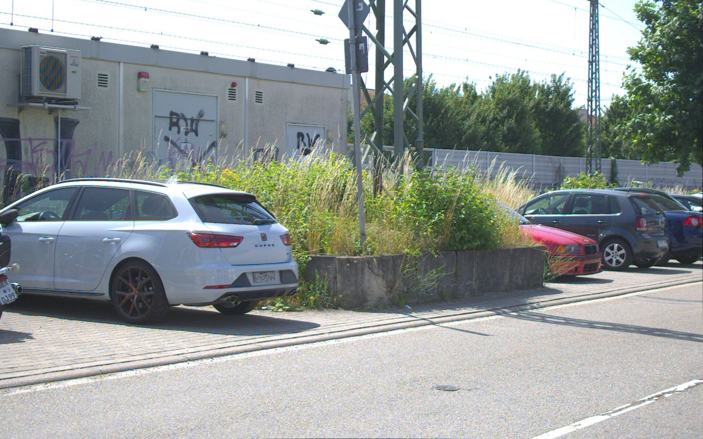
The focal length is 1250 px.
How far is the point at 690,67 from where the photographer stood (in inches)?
1296

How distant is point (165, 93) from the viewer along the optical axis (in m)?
20.6

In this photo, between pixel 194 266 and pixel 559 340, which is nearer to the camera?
pixel 194 266

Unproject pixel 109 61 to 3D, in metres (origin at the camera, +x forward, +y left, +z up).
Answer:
(19.59, 3.74, 2.39)

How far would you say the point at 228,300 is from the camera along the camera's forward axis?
12128 mm

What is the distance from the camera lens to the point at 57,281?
43.0 feet

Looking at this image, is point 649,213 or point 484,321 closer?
point 484,321

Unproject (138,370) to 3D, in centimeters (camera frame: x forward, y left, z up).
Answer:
(985, 165, -121)

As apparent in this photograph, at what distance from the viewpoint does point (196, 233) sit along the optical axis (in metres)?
12.6

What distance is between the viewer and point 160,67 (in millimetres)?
20454

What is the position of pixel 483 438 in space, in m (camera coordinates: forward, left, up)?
(7.82, -0.84, -1.38)

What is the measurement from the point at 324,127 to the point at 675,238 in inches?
270

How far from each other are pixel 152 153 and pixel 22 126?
2.69m

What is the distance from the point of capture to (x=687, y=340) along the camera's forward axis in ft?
43.3

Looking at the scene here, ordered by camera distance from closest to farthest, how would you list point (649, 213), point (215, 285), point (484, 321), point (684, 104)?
point (215, 285)
point (484, 321)
point (649, 213)
point (684, 104)

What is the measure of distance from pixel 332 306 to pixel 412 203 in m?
1.99

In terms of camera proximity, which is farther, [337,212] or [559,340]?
[337,212]

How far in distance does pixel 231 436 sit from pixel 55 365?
2.92 m

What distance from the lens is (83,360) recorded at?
33.6 ft

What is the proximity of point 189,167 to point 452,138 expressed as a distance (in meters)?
47.6

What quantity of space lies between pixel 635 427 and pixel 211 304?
5000mm

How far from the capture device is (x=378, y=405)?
8.92m

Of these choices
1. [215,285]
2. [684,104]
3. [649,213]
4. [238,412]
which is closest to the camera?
[238,412]
